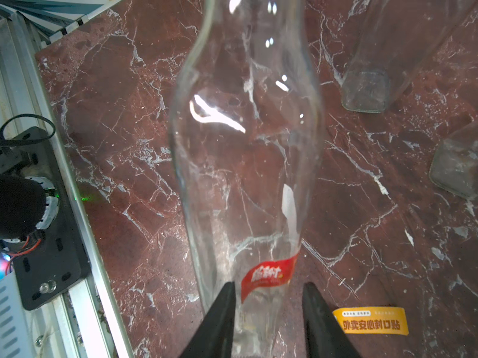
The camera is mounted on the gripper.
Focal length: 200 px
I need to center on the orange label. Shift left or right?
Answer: Right, I think.
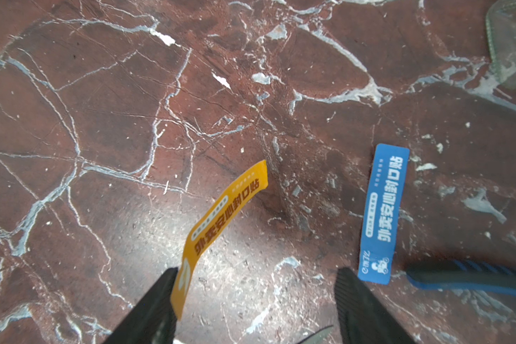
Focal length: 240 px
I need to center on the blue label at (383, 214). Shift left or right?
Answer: Right, I think.
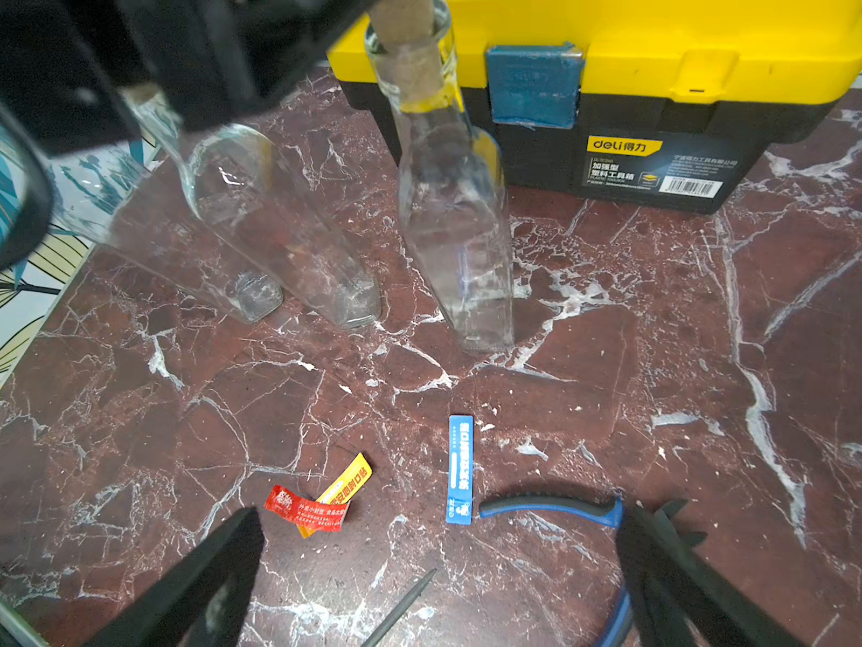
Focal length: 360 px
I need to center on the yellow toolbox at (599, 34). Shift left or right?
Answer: Right, I think.
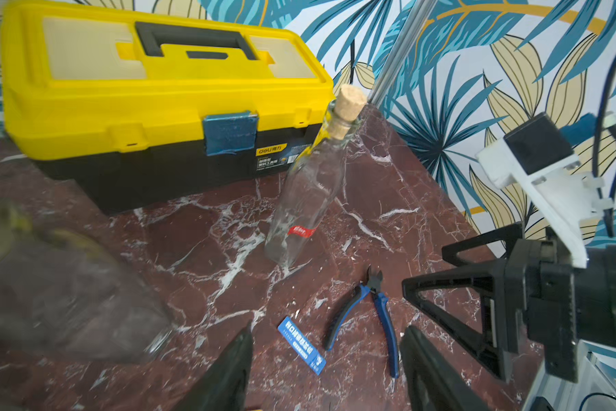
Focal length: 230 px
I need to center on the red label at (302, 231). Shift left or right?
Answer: Left, I think.
